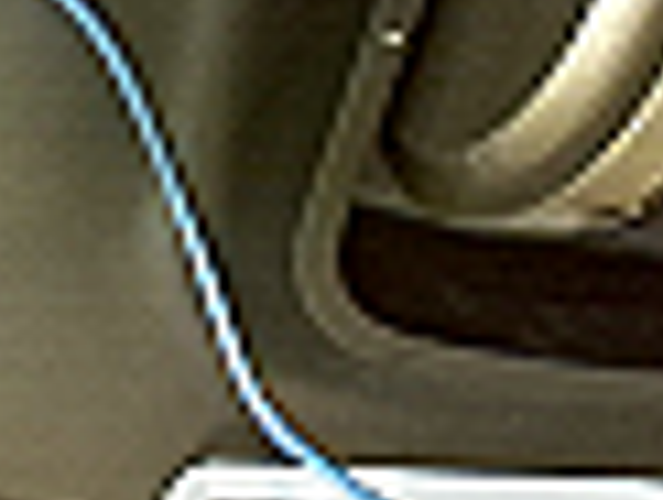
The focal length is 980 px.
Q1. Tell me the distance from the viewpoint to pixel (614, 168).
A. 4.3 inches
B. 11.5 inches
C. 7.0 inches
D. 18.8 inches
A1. C

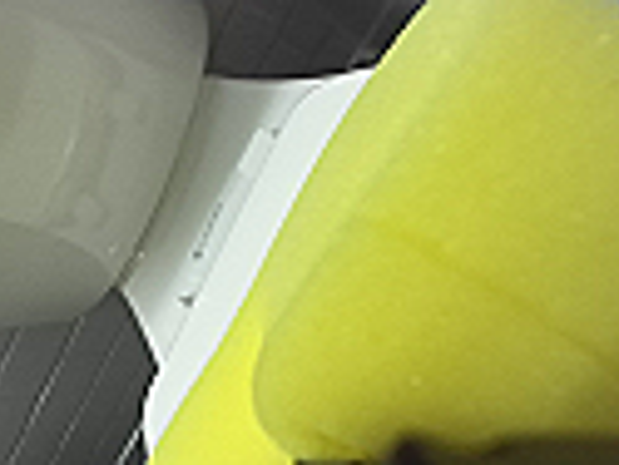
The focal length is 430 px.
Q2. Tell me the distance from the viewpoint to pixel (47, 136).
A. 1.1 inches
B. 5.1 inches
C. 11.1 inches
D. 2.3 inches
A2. C

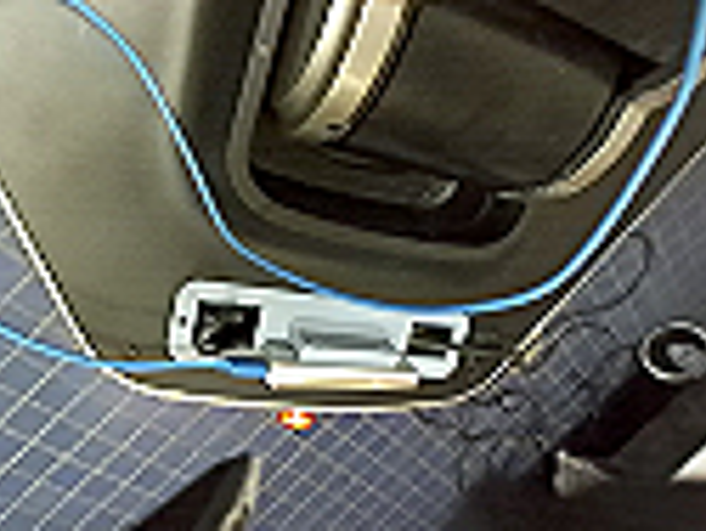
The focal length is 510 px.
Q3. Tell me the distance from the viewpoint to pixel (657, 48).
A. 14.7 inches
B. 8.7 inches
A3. B

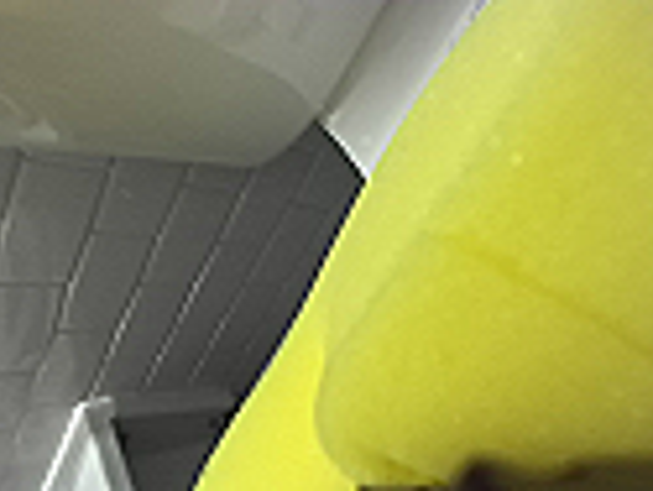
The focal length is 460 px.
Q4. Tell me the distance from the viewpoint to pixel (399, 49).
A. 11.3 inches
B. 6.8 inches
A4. A

